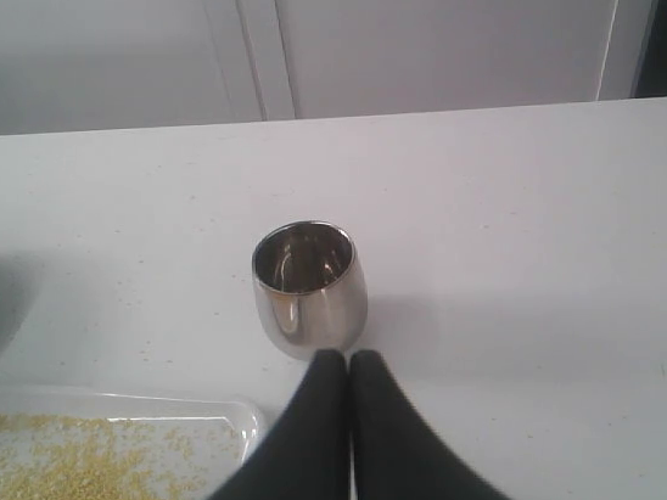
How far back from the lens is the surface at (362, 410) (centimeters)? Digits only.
9
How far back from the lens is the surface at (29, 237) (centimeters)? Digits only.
55
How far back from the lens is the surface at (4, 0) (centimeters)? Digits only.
103
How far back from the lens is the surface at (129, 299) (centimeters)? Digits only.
48
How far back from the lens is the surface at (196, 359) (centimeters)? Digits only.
42
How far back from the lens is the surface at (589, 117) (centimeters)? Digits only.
60
